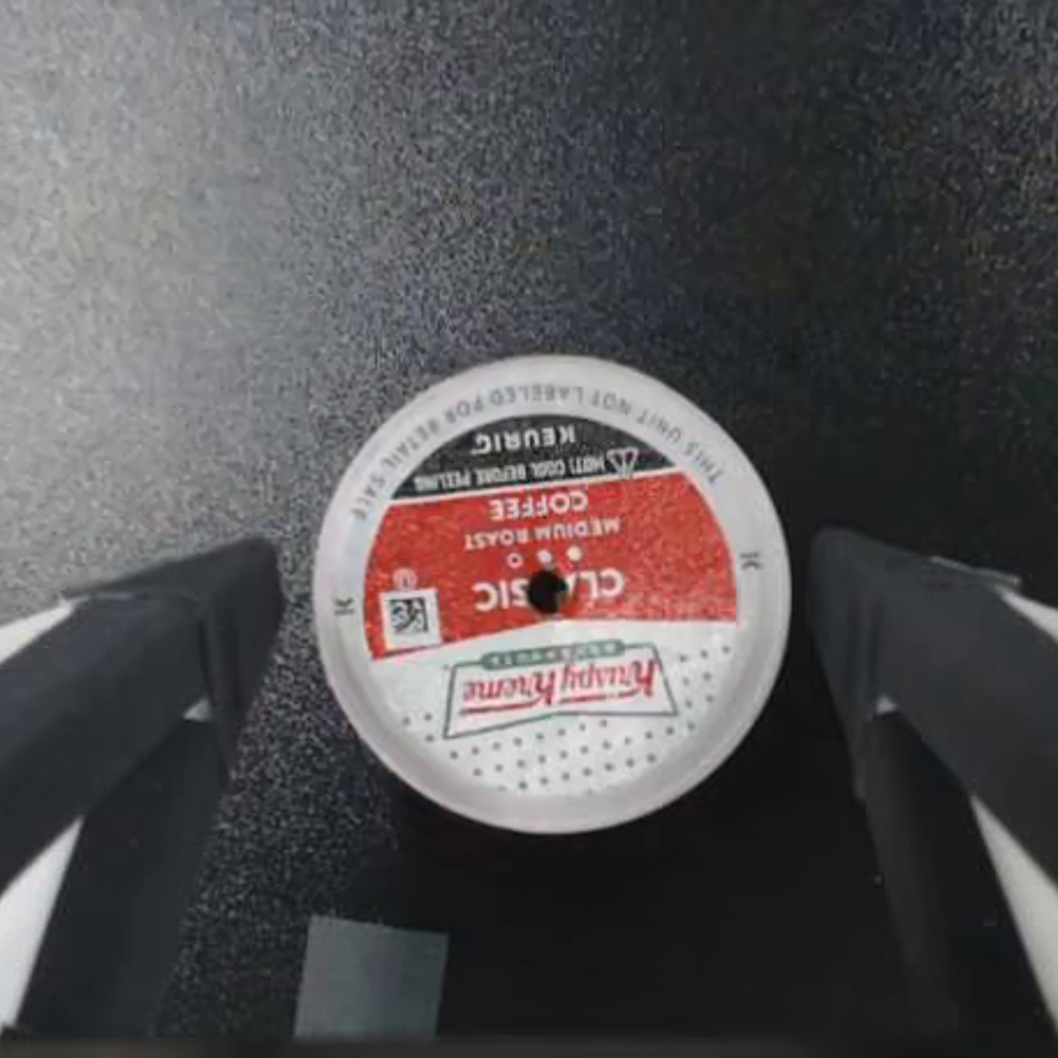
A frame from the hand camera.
Does the red-printed lid measure less than 9 centimeters from side to side?
Yes.
